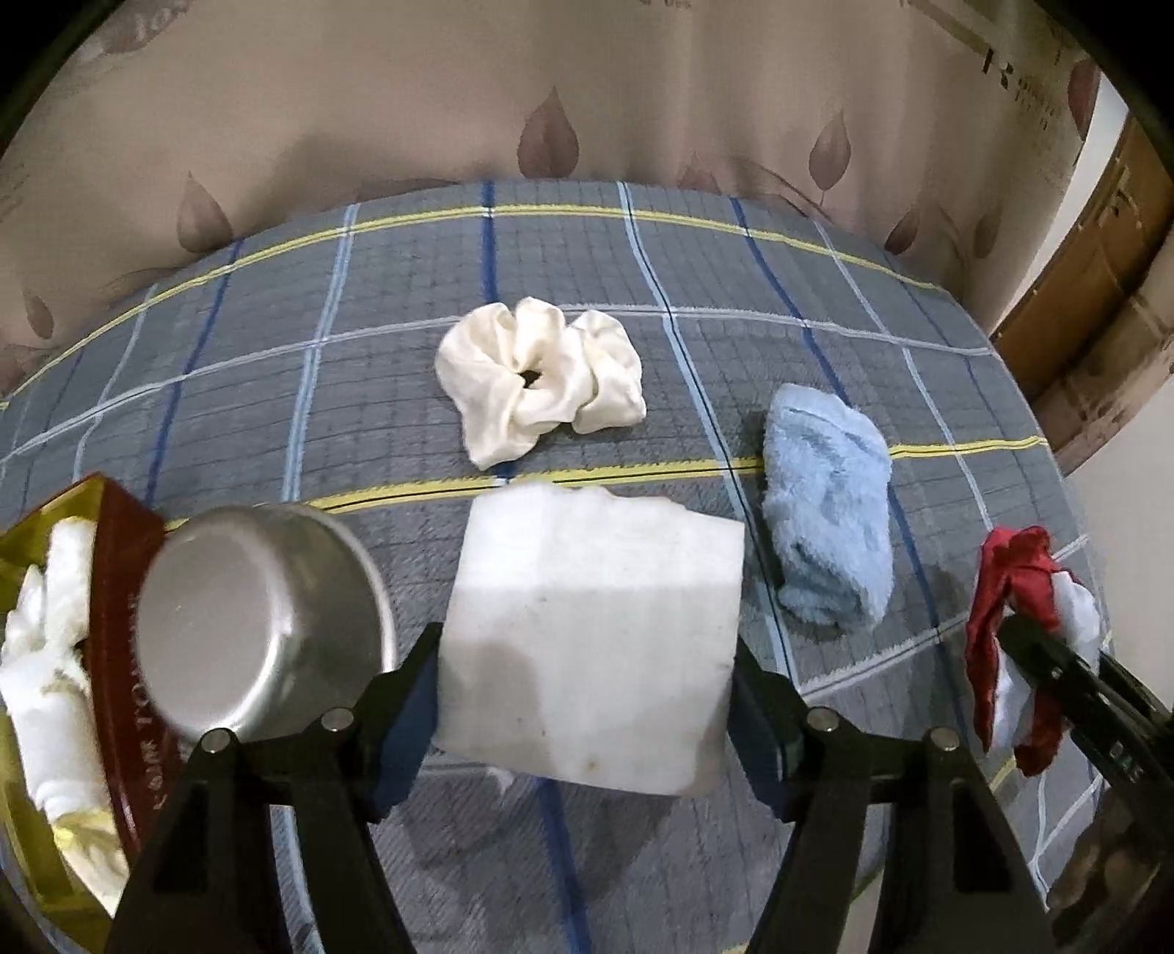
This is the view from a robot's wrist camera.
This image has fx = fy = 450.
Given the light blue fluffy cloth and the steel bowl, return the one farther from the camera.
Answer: The light blue fluffy cloth
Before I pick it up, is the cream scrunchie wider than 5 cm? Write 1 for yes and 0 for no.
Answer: 1
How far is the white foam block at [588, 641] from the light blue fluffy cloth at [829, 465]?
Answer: Approximately 14.6 cm
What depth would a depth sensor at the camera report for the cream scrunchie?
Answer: Approximately 18.0 cm
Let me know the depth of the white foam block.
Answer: Approximately 9.9 cm
